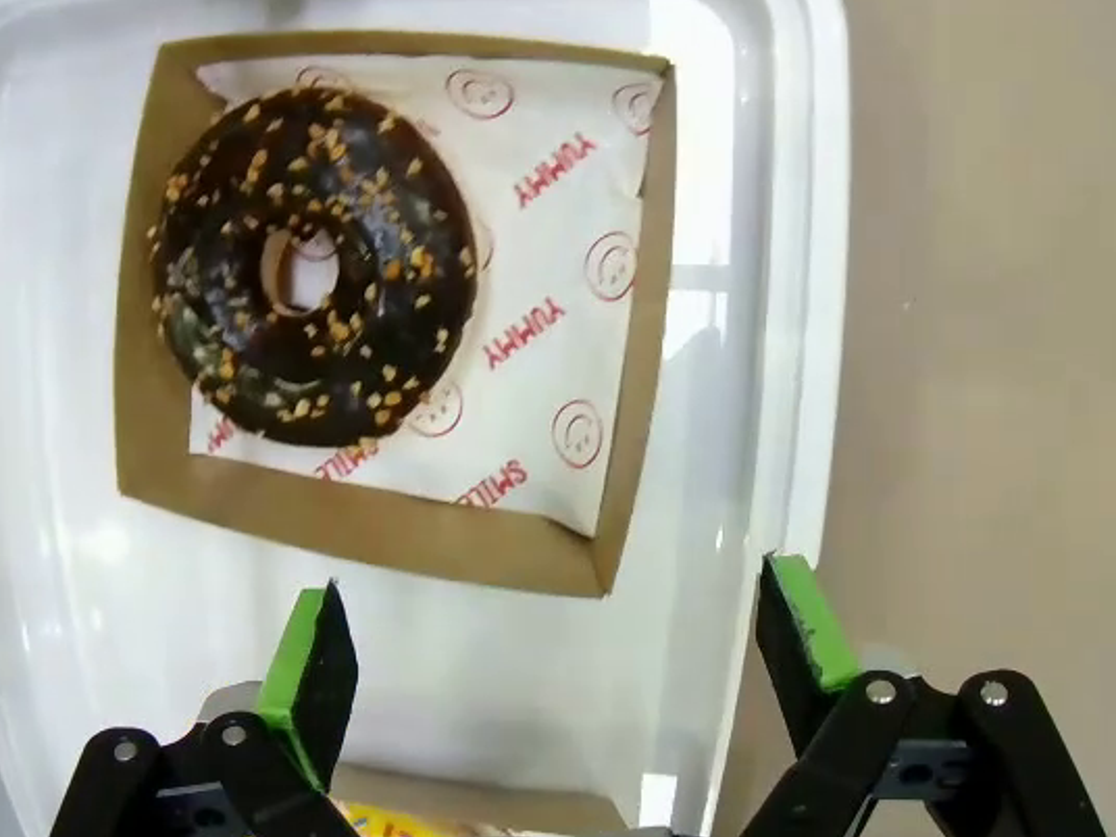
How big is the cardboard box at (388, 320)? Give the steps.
Real span ~ 13.5 cm
Edge pixels: (360, 562), (423, 34)
Span in pixels = sqrt((423 - 360)**2 + (562 - 34)**2) = 532 px
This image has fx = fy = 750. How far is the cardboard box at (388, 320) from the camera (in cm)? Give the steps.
Depth = focal length * real span / span in pixels = 750 * 13.5 / 532 = 19.0 cm
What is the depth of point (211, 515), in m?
0.19
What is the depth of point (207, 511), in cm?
19.5
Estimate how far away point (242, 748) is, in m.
0.09
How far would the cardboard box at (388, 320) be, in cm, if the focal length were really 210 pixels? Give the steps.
Depth = focal length * real span / span in pixels = 210 * 13.5 / 532 = 5.3 cm
